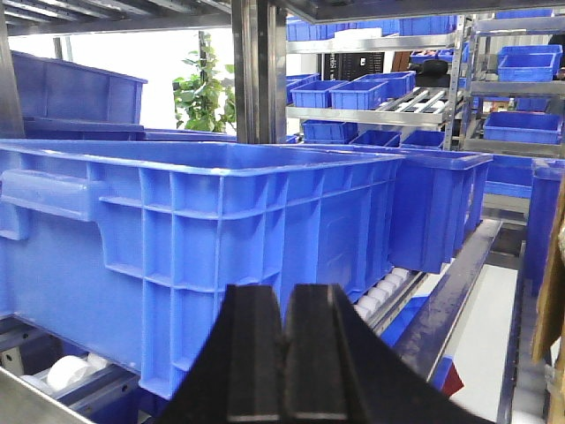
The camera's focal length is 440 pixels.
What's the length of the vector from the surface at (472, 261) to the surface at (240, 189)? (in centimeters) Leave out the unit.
46.6
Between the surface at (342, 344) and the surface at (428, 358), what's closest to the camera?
surface at (342, 344)
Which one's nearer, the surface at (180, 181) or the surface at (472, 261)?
surface at (180, 181)
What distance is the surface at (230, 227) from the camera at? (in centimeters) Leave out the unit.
28.1
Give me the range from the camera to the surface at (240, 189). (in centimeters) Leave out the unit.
27.9
